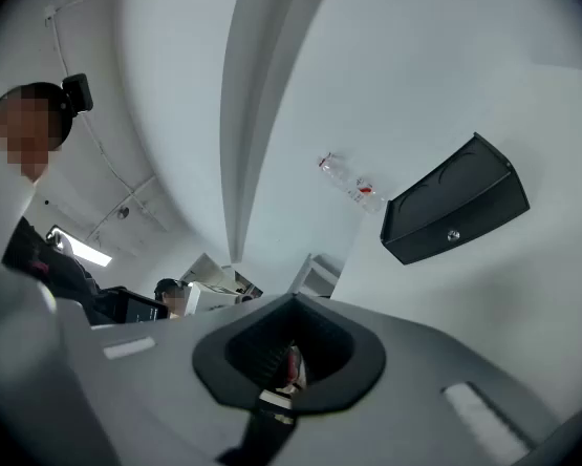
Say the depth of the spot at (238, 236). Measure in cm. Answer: 180.7cm.
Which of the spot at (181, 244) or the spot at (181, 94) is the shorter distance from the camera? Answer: The spot at (181, 94).
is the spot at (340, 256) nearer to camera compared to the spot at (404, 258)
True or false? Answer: False.
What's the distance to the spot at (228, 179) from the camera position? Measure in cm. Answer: 89.7cm.
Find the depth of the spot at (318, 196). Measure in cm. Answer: 75.7cm.
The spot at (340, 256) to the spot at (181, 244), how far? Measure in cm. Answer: 347.9cm.
